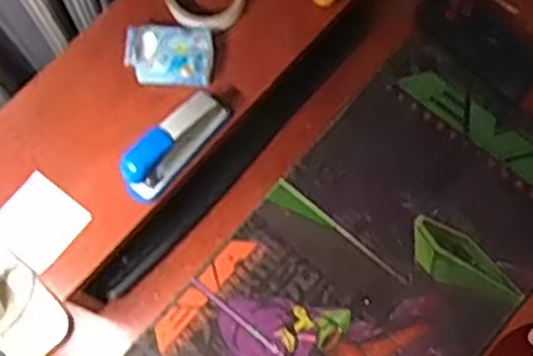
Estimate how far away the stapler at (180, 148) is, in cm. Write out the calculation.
Edge pixels: (212, 95), (127, 192)
Real span ≈ 12.7 cm
Apparent span = √((212 - 127)² + (192 - 95)²) = 129 px
Focal length ≈ 740 px
Depth = focal length × real span / apparent span = 740 × 12.7 / 129 = 72.9 cm
